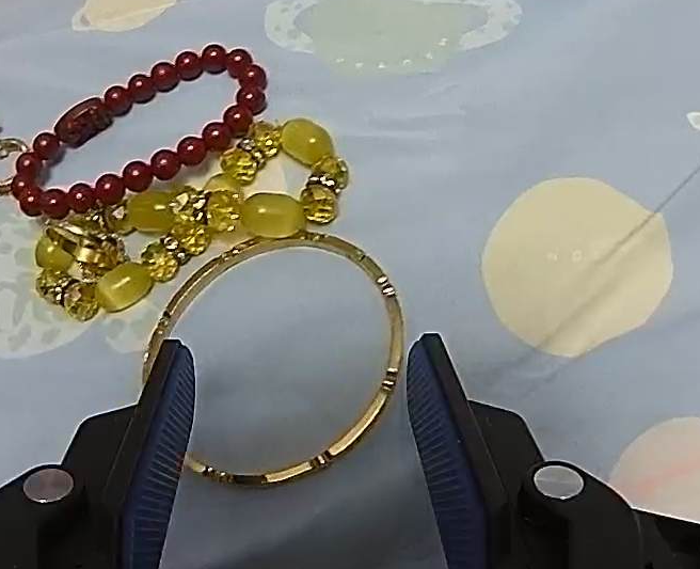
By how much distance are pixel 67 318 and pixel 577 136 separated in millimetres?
136

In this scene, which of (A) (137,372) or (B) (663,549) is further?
(A) (137,372)

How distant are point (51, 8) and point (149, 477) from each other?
7.03 inches

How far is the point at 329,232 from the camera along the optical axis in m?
0.156

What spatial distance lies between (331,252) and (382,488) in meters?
0.055

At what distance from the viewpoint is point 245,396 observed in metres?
0.143

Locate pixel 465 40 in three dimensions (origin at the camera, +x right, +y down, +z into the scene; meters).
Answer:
(0.033, -0.067, 0.173)

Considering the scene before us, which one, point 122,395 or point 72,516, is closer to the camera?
point 72,516

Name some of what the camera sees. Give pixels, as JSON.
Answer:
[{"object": "gold bangle", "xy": [286, 365]}, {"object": "yellow crystal bracelet", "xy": [190, 226]}]

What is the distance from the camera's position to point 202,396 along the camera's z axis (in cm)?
14.4

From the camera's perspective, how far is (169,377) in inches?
4.26

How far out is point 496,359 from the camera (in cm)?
14.0

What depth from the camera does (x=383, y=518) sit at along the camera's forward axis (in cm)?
13.0

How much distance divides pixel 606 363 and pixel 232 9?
5.72 inches

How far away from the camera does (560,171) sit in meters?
0.155

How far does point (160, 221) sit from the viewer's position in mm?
155

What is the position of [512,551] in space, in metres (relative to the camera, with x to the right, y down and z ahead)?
(0.020, 0.033, 0.076)
